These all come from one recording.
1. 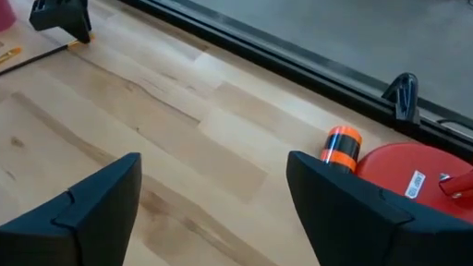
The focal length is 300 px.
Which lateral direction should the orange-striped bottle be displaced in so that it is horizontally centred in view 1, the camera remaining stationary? Left.
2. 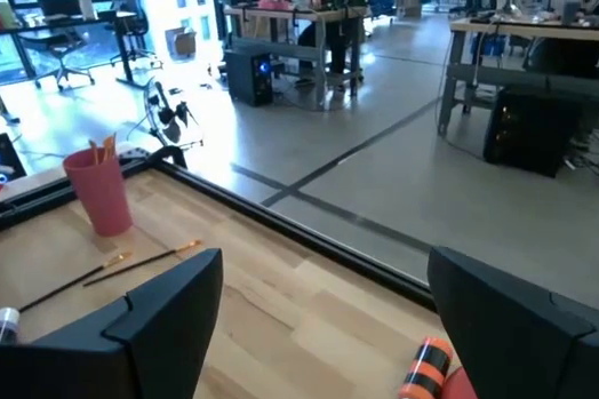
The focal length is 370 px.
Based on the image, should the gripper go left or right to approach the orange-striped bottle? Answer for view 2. Right.
